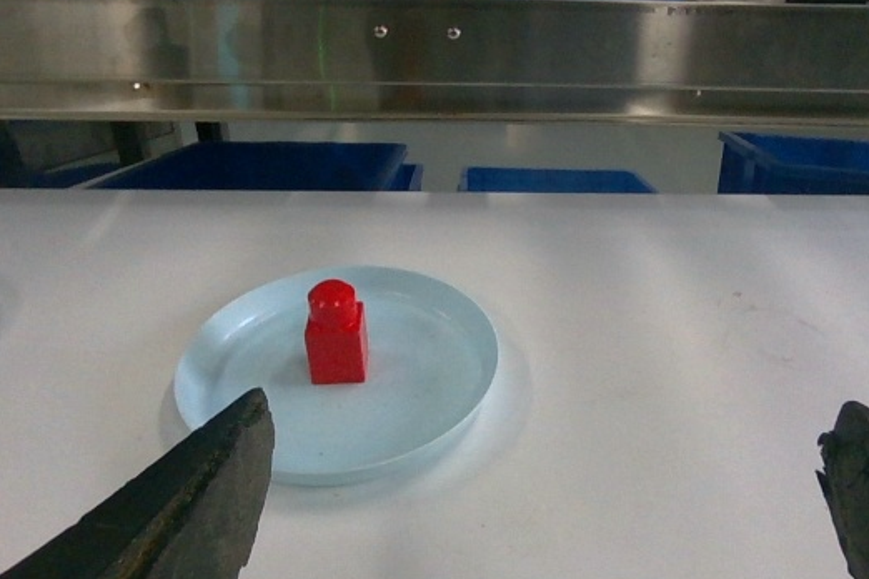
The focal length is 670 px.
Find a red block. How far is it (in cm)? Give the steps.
Pixel: (337, 335)
Endpoints: (336, 280), (336, 383)
Span in the image = 383 − 280 = 103 px
Physical span ≈ 6.1 cm
Depth = focal length × physical span / span in the image = 670 × 6.1 / 103 = 39.7 cm
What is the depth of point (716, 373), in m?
0.41
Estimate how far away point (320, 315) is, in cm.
36.5
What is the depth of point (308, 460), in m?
0.34
